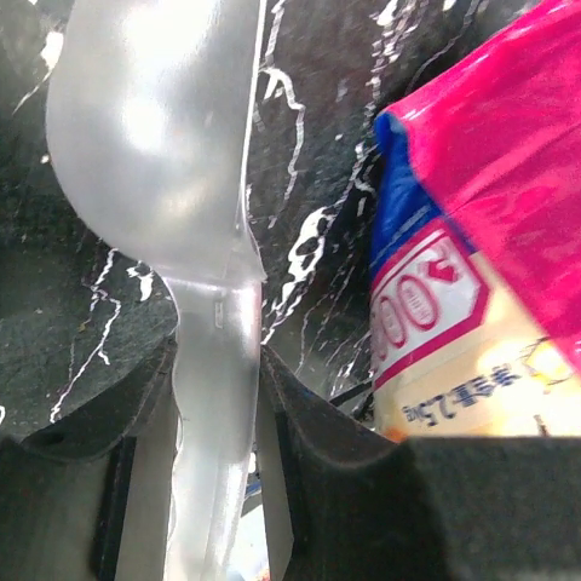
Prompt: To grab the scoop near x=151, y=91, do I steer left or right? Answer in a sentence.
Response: To bring the tool in line with the scoop near x=151, y=91, nudge it left.

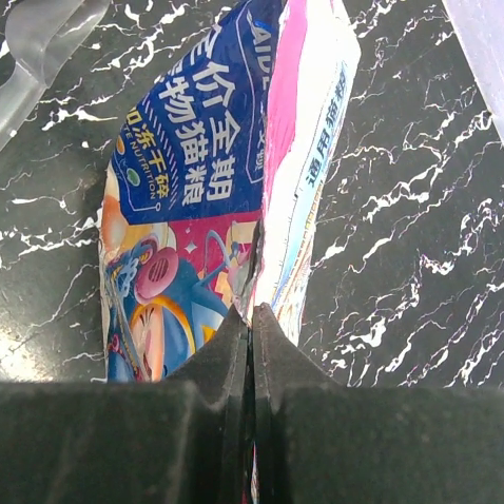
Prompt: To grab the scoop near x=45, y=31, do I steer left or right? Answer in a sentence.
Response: To bring the tool in line with the scoop near x=45, y=31, nudge it left.

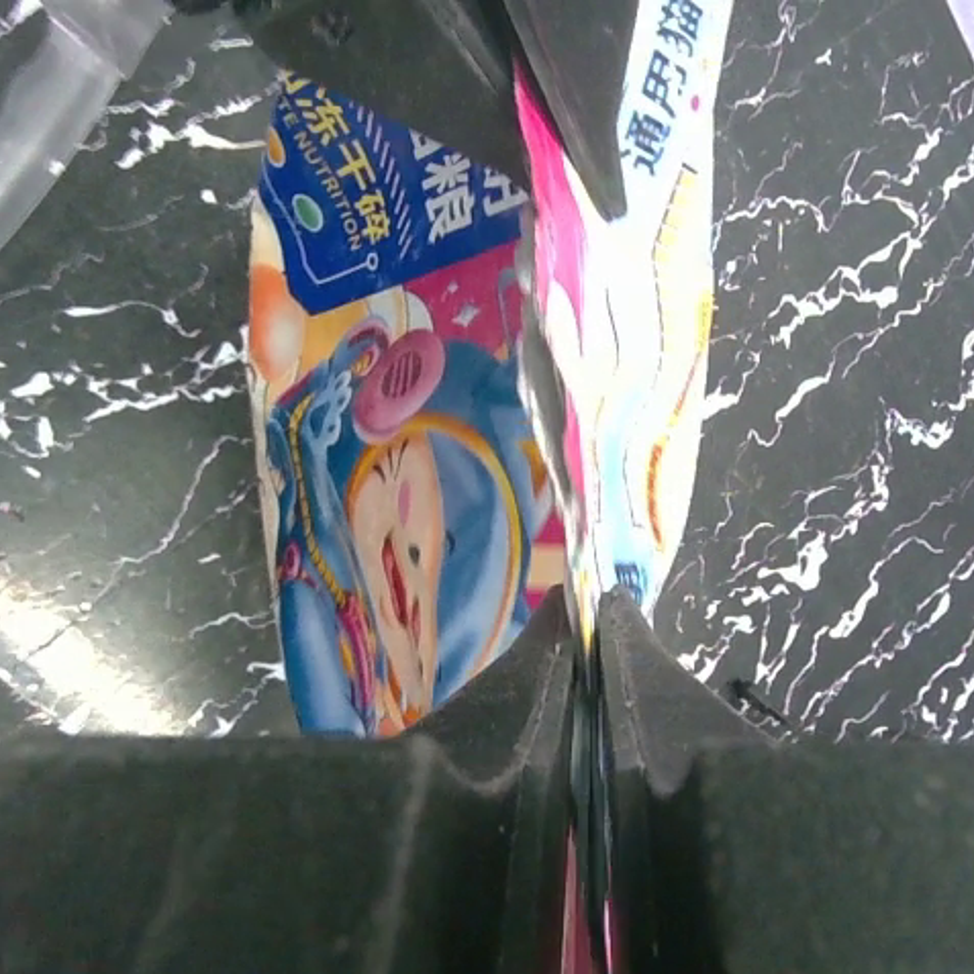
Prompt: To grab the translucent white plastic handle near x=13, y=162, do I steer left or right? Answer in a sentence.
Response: To bring the tool in line with the translucent white plastic handle near x=13, y=162, nudge it left.

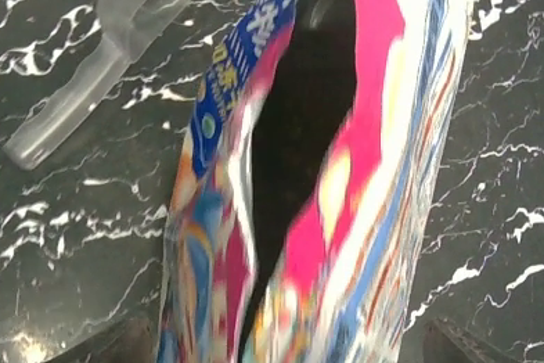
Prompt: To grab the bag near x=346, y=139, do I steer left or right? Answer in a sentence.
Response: To bring the tool in line with the bag near x=346, y=139, nudge it right.

